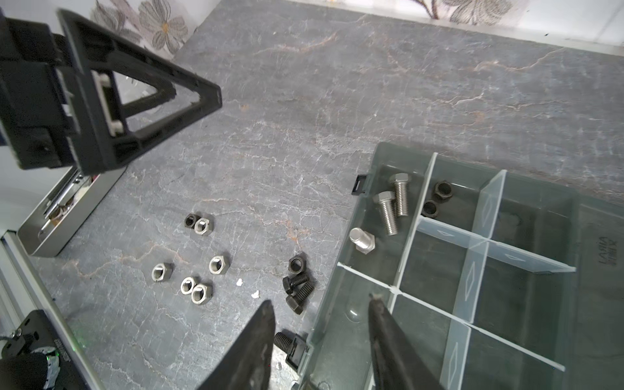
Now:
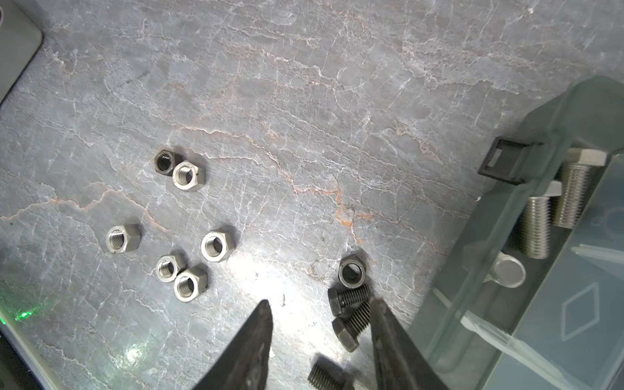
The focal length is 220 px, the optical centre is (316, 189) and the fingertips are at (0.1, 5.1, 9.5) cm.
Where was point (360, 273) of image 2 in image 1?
[301, 265]
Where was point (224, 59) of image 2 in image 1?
[225, 161]
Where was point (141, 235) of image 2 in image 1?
[173, 269]
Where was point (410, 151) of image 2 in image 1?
[325, 191]
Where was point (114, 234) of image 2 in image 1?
[157, 269]
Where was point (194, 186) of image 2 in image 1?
[206, 231]
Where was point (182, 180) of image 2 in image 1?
[199, 229]
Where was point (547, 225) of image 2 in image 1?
[393, 215]
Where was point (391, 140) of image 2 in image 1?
[314, 187]
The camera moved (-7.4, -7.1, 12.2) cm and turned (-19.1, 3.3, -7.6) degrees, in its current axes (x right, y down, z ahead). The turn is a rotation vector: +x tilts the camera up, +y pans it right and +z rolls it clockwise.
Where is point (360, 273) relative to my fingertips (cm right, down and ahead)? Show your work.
Same point in image 1: (301, 265)
Lens distortion: small
With the camera's turn undone = (301, 265) rotated by (19.1, -3.3, 7.6) degrees = (285, 186)
Parallax in y = 186 - 273 = -87 px
Pixels from centre = 186 - 189 = -3 px
Depth = (focal length * move down - pixels from centre * move ahead) / parallax = (220 * (-7.1) - (-3) * 12.2) / (-87) = (-1562 - (-36.6)) / (-87) = -1525.4 / (-87) = 17.5 cm
Right of the camera ~ 3.5 cm
Down from the camera ~ 6.2 cm
Offset = (right, down, depth) - fingertips = (3.5, 6.2, 17.5) - (0.1, 5.1, 9.5) = (3.4, 1.1, 8.0) cm
Between the fingers? no
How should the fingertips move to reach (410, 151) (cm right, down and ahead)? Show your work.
Same point in image 1: (325, 191)
Lens distortion: small
With the camera's turn undone = (325, 191) rotated by (19.1, -3.3, 7.6) degrees = (317, 116)
Parallax in x = 317 - 410 = -93 px
Pixels from centre = 317 - 316 = 1 px
Depth = (focal length * move right - pixels from centre * move ahead) / parallax = (220 * (-7.4) - 1 * 12.2) / (-93) = (-1628 - 12.2) / (-93) = -1640.2 / (-93) = 17.6 cm
Right of the camera ~ 7.5 cm
Down from the camera ~ -2.8 cm
Offset = (right, down, depth) - fingertips = (7.5, -2.8, 17.6) - (0.1, 5.1, 9.5) = (7.4, -7.9, 8.1) cm
Between the fingers? no
